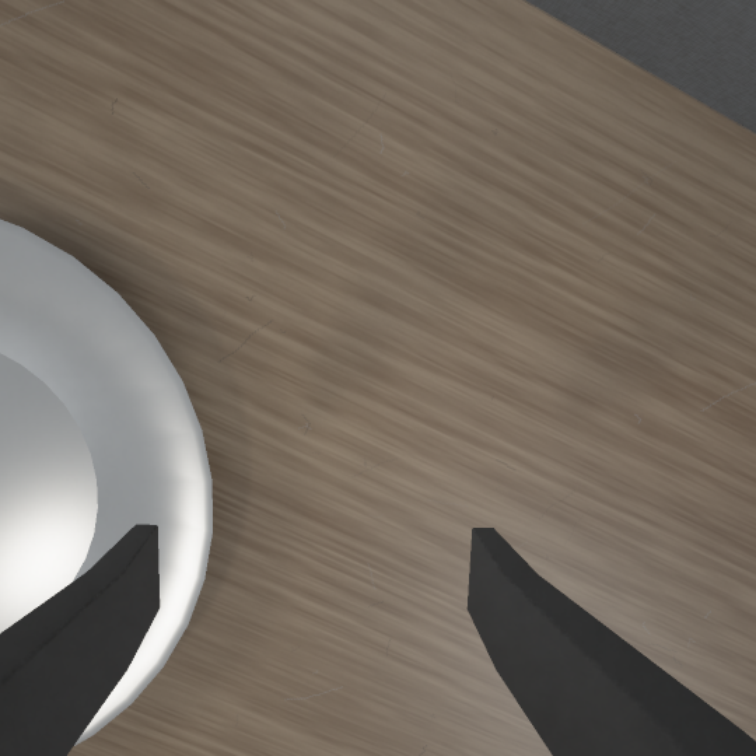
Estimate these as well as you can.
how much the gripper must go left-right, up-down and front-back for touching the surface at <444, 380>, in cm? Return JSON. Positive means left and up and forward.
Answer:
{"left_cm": -4.4, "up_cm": 3.4, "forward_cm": 6.5}
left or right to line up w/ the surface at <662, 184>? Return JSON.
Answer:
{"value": "right"}
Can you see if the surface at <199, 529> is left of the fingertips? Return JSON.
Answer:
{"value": true}
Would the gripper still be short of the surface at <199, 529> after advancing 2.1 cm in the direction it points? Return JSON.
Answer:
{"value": true}
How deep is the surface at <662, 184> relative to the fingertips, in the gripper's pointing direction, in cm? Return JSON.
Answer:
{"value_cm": 7.1}
